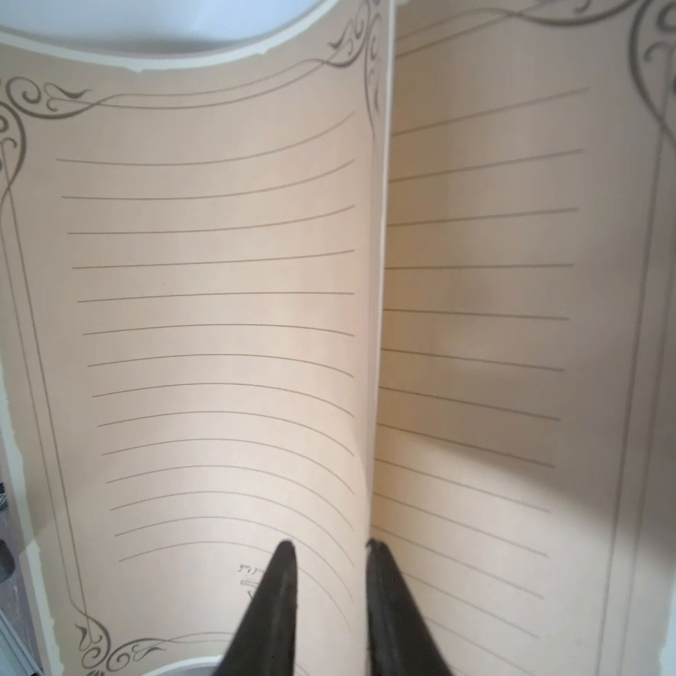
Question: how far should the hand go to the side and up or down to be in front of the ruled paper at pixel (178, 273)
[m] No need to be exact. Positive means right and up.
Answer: (-0.06, 0.05)

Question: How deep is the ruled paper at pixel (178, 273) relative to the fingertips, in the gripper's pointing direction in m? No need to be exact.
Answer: 0.07

